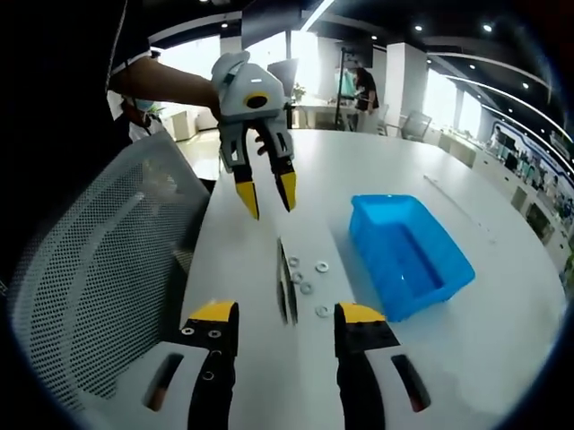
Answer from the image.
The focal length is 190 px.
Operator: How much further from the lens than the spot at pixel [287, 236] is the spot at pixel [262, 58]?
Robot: 94.7 in
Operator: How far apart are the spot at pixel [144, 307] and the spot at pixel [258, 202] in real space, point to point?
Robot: 9.5 in
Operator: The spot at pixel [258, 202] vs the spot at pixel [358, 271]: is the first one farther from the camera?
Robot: yes
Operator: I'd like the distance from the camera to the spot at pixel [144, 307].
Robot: 5.8 in
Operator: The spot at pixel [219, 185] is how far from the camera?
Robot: 14.6 in
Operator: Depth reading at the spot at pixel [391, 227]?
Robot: 10.7 in
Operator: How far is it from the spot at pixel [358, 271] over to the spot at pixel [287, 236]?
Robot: 4.2 in
